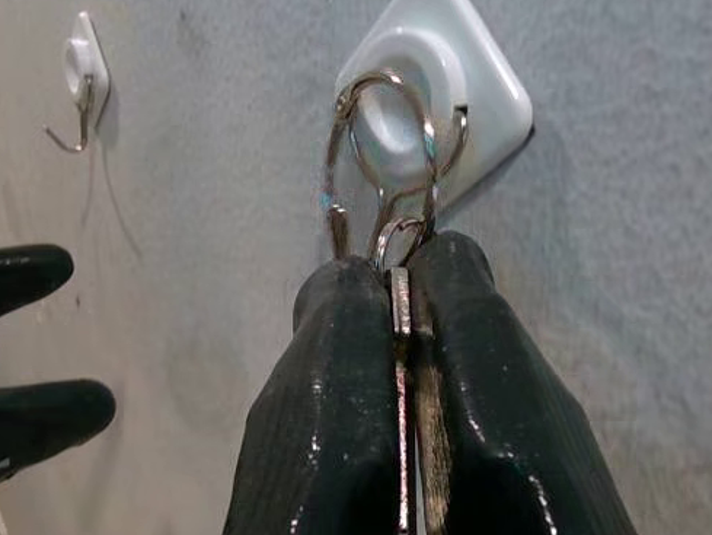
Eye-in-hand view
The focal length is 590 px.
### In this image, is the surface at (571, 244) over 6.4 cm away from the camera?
Yes.

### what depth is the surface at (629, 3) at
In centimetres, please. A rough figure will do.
9 cm.

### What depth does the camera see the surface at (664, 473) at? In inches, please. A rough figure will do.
4 in.

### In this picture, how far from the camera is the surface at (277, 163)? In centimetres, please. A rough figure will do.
17 cm.

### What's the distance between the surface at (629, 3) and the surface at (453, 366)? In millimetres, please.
63 mm.

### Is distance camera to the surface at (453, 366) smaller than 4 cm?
No.

